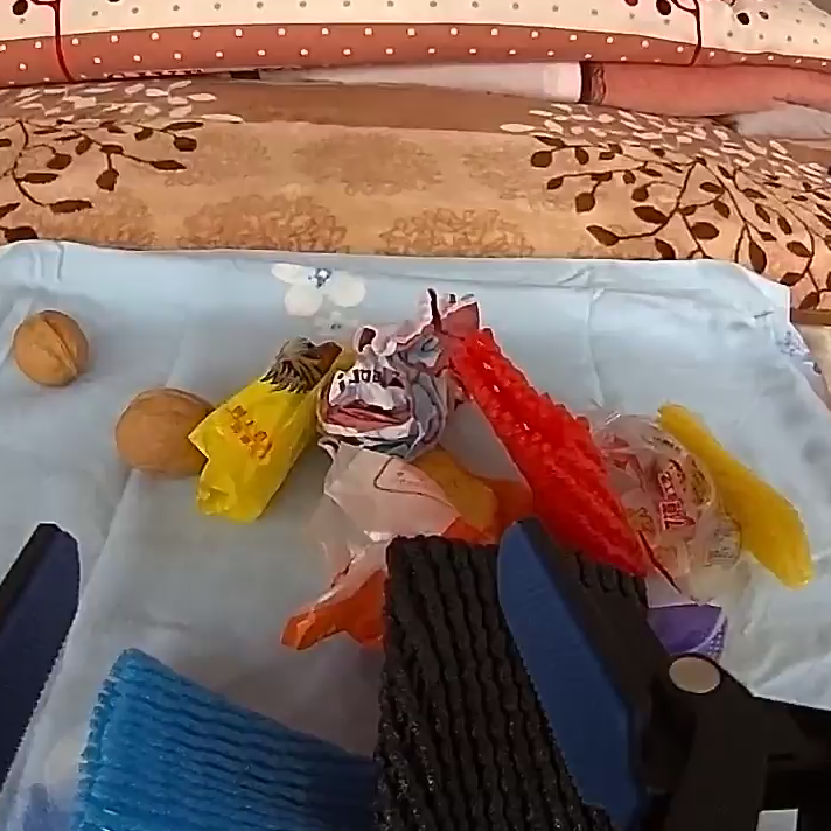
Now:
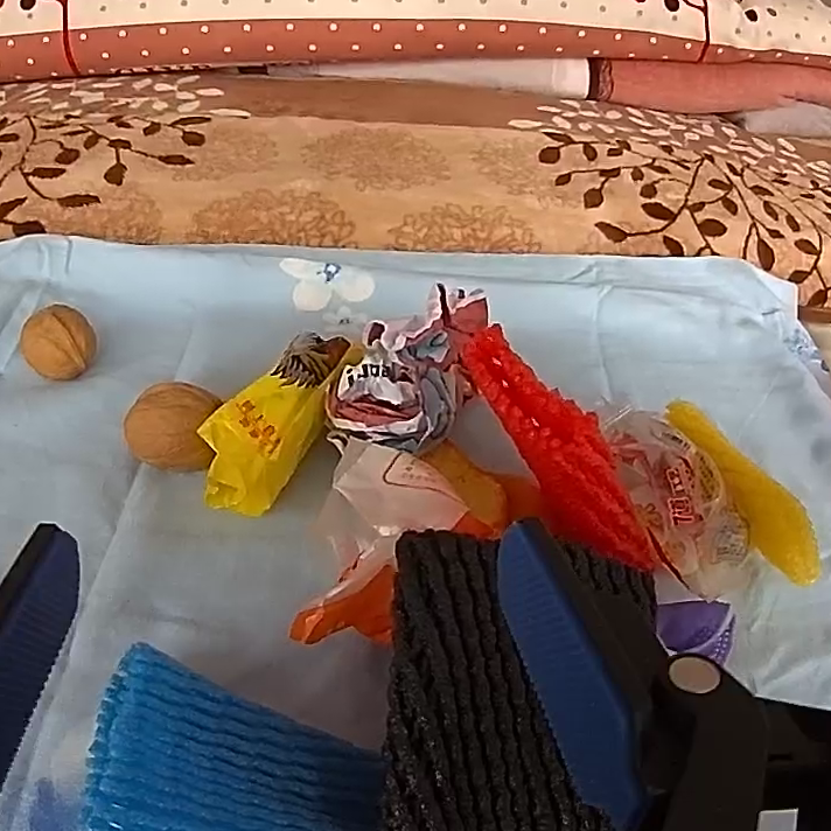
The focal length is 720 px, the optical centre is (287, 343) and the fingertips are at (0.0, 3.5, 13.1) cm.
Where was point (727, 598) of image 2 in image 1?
[719, 601]
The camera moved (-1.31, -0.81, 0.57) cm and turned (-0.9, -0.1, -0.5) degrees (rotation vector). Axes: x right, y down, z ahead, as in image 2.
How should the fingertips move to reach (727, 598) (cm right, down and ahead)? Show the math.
Match in image 1: (719, 601)
Lens distortion: too large to triangulate
Estimated depth ≈ 21.9 cm
Right of the camera ≈ 16.4 cm
Down from the camera ≈ 9.5 cm
From the fingertips = (right, down, depth) - fingertips = (16.4, 9.5, 21.9) - (0.0, 3.5, 13.1) = (16.4, 6.0, 8.8) cm
Would the fingertips close on that exact spot? no
